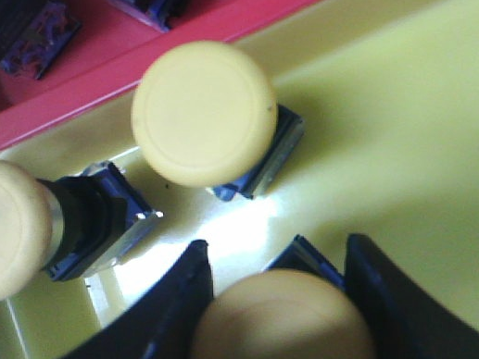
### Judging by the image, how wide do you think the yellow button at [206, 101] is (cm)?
3.8 centimetres wide.

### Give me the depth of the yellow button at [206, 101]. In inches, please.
I'd say 4.7 inches.

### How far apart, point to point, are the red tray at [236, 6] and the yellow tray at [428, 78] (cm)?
That's roughly 8.3 centimetres.

